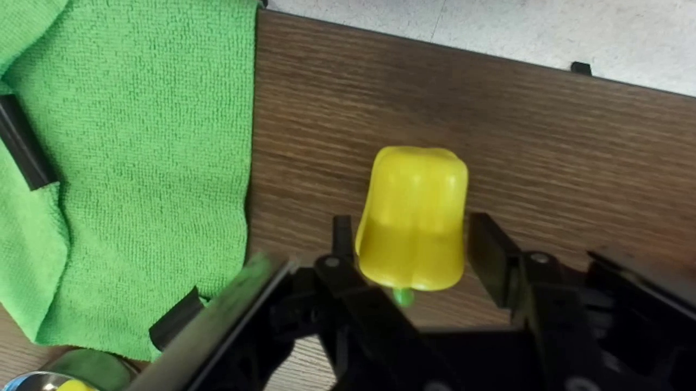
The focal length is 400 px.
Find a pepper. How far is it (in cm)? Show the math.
Position in the image: (415, 201)
Edges: (359, 224), (464, 229)
Span in pixels = √((464 − 359)² + (229 − 224)²) = 105 px
Physical span ≈ 4.3 cm
Distance = focal length × physical span / span in pixels = 400 × 4.3 / 105 = 16.4 cm
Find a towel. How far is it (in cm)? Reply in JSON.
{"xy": [151, 136], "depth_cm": 21.3}
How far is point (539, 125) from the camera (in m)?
0.18
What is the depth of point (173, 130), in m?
0.21
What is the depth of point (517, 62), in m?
0.18
